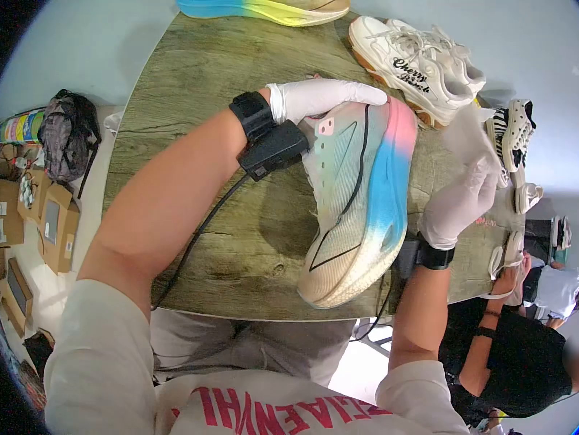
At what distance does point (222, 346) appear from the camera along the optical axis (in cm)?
36.7

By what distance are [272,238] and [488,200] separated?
0.286 m

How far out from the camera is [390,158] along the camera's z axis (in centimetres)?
23.0

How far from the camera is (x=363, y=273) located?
0.612 ft

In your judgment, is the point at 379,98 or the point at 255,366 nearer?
the point at 379,98

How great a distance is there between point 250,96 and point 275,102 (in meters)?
0.029

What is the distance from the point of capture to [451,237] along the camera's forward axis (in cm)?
23.5

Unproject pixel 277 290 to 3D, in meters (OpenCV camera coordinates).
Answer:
(-0.018, 0.097, 0.288)

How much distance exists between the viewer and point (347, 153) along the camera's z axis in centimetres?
21.2

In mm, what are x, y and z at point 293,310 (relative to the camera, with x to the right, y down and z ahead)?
(4, 129, 293)

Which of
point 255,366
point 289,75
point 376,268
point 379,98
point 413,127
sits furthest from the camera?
point 255,366

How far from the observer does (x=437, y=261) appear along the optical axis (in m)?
0.252

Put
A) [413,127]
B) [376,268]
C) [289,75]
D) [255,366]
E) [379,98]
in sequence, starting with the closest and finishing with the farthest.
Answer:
[376,268]
[379,98]
[413,127]
[289,75]
[255,366]

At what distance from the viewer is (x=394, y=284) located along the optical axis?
0.316 m

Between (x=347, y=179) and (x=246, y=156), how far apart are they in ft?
0.352

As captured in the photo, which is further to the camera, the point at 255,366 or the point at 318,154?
the point at 255,366

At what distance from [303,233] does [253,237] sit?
0.066 metres

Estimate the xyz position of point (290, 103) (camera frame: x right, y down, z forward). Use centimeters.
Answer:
(-0.2, -12.2, 21.9)

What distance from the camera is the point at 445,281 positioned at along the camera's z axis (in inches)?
10.38

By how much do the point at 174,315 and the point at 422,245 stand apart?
435 mm

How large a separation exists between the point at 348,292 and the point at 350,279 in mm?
12

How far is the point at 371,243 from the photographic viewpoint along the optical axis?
191 millimetres
